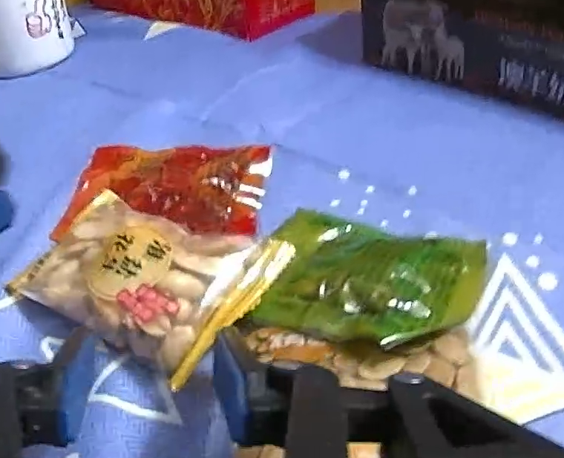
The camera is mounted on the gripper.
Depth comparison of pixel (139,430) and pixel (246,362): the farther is pixel (139,430).
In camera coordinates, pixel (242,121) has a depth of 30.4 cm.
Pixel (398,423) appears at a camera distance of 8.3 cm.
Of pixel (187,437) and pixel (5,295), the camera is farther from pixel (5,295).
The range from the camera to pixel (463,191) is 24.7 cm.
